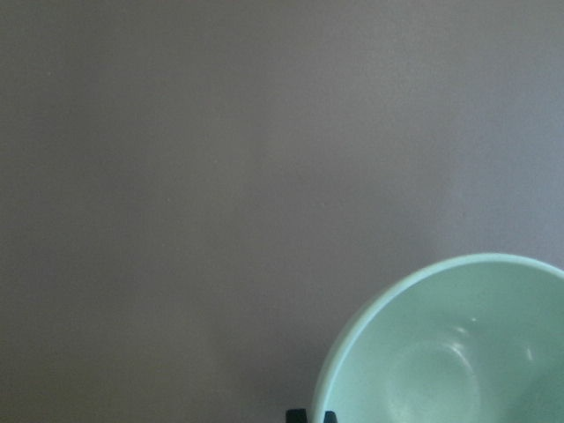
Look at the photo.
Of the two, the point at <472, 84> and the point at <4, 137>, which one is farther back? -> point at <472, 84>
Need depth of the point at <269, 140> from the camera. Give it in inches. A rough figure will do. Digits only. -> 10
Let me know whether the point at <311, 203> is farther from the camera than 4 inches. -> Yes.
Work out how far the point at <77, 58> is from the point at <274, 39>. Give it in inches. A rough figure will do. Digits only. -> 4
